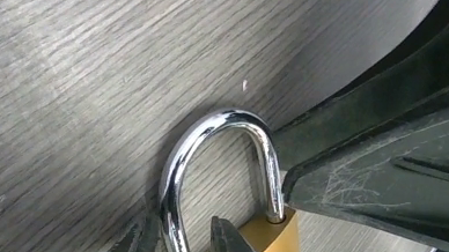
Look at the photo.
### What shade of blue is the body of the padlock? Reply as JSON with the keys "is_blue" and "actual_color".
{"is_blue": false, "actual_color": "gold"}

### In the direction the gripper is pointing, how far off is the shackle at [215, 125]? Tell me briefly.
2.7 cm along the approach axis.

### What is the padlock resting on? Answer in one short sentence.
The padlock is resting on a flat grey surface.

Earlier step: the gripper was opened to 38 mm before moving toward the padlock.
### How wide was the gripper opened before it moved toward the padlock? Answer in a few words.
38 mm

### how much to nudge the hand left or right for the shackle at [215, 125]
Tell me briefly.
1.1 cm to the right, more or less.

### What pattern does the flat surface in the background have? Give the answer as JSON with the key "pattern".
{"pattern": "wood grain with fine streaks"}

